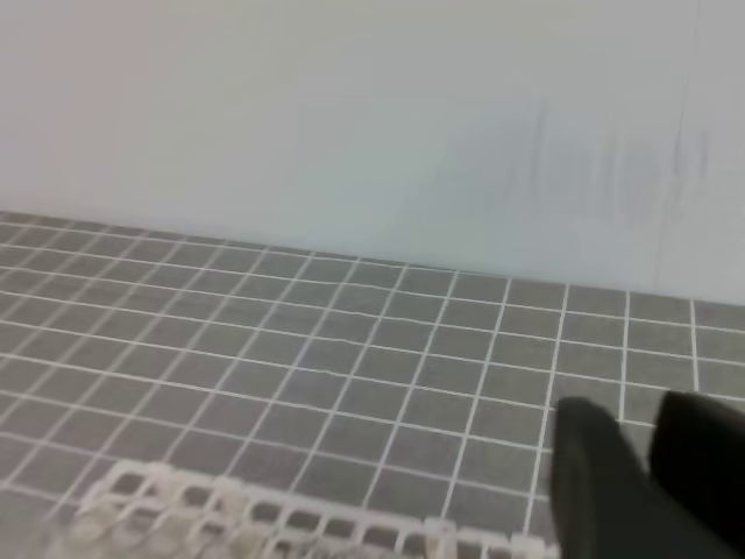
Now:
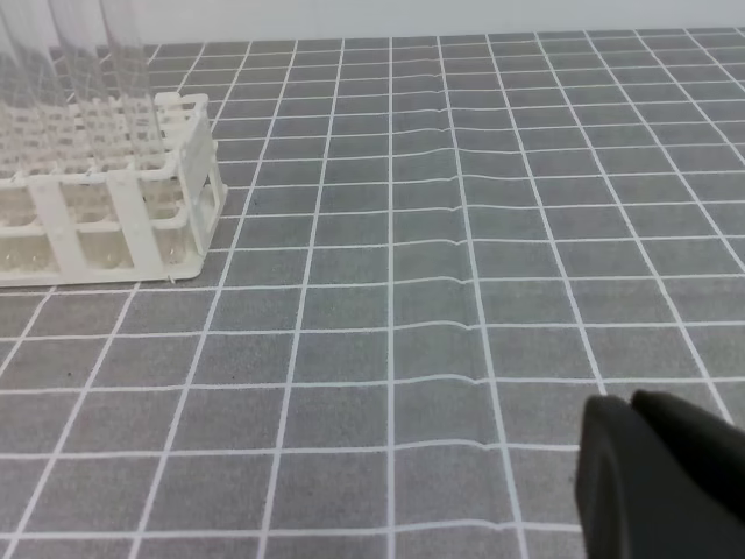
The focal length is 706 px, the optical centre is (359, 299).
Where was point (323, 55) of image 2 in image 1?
[667, 335]
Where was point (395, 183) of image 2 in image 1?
out of view
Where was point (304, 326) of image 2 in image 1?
out of view
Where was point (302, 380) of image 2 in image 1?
out of view
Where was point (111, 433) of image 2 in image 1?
out of view
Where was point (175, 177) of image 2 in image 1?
out of view
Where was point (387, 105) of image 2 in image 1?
out of view
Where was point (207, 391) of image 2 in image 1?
out of view
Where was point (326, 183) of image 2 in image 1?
out of view
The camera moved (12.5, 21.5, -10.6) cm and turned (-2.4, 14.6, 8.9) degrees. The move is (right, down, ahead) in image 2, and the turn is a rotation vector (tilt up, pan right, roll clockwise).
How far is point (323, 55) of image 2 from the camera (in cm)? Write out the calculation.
Same point in image 1: (667, 335)
Lens distortion: small
With the camera's turn undone = (667, 335) rotated by (2.4, -14.6, -8.9) degrees = (471, 273)
Parallax in y = 273 − 55 = 218 px
Pixels from centre = 273 − 299 = -26 px
Depth = (focal length × move down − pixels from centre × move ahead) / parallax = (706 × 21.5 − (-26) × (-10.6)) / 218 = (15179 − 275.6) / 218 = 14903.4 / 218 = 68.4 cm
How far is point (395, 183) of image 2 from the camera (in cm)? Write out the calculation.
Same point in image 1: out of view, so can't triangulate
Estimated depth ≈ 47.7 cm
